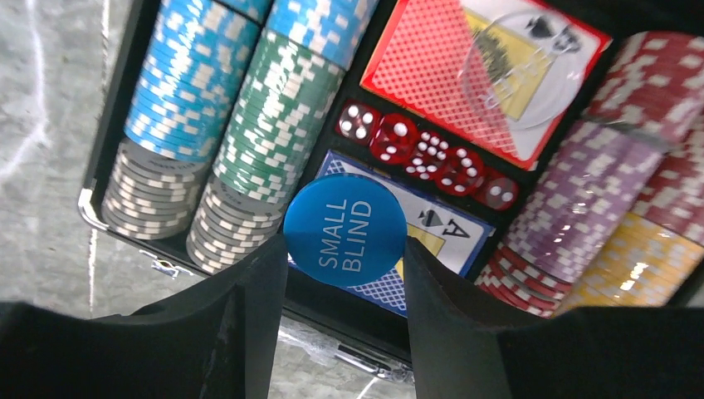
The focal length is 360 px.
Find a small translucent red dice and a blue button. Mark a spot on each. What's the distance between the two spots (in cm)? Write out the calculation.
Small translucent red dice: at (394, 140), depth ≈ 16.8 cm
Blue button: at (345, 230), depth ≈ 14.8 cm
Gap in the image plane ≈ 4.6 cm
Depth gap = 16.8 − 14.8 = 2.0 cm
Distance = √(gap in the image plane² + depth gap²) = √(4.6² + 2.0²) = 5.0 cm
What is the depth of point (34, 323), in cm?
3.5
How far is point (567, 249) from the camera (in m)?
0.161
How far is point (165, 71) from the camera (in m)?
0.147
